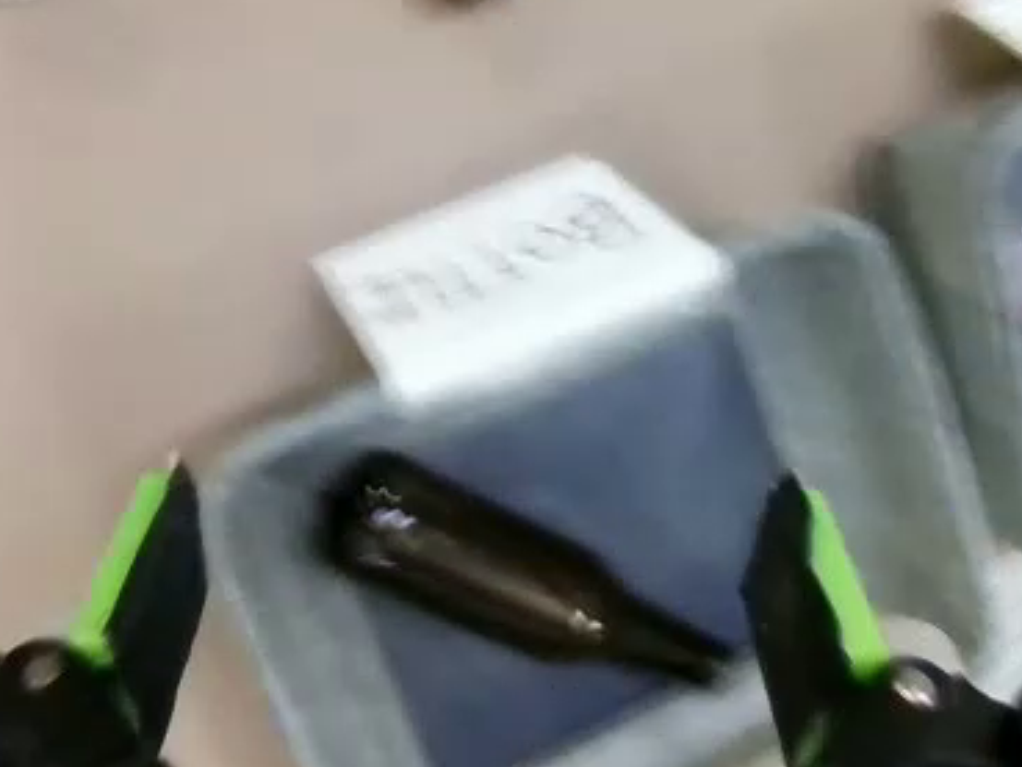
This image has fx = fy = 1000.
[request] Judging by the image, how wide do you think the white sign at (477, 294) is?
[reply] 4.5 in
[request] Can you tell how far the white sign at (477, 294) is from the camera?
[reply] 12.9 in
